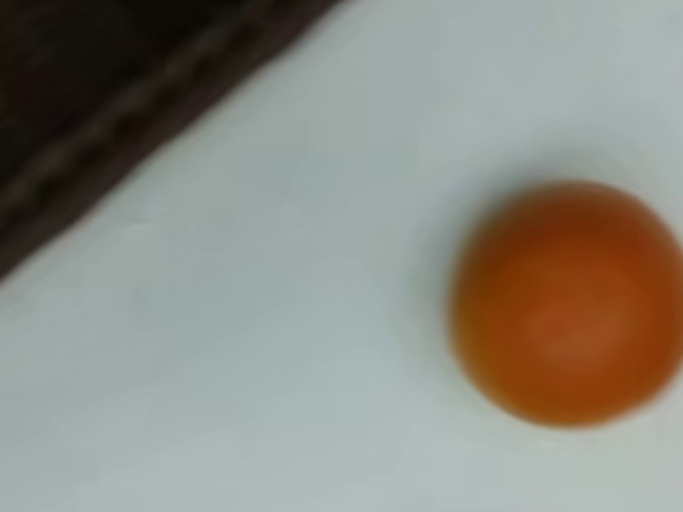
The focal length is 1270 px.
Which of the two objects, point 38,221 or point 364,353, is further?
point 364,353

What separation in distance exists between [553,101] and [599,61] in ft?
0.054

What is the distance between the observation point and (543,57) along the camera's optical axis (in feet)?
1.184

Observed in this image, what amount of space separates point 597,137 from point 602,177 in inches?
0.44

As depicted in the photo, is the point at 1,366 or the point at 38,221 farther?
the point at 1,366

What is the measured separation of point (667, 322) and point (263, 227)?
0.388 feet

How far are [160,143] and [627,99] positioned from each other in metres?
0.142

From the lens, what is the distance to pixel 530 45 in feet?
1.185

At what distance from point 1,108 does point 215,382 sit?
0.098m

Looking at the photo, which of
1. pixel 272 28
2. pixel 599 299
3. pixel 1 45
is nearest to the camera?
pixel 272 28

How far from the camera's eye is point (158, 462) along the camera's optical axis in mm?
376

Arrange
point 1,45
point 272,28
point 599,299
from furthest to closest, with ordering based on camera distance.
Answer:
point 1,45 > point 599,299 > point 272,28

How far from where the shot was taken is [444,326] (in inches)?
14.40

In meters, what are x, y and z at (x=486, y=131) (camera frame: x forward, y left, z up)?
(0.363, -0.041, 0.035)

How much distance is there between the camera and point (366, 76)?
36.6cm

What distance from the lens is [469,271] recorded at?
12.94 inches

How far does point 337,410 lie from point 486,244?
75 millimetres

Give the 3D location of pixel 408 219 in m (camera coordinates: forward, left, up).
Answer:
(0.366, -0.019, 0.011)

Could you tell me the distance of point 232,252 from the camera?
0.372m

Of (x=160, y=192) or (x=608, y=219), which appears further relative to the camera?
(x=160, y=192)

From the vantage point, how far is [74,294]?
0.377 metres

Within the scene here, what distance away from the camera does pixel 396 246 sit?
367 millimetres

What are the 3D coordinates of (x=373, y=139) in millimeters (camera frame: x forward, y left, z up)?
(367, -9, 33)
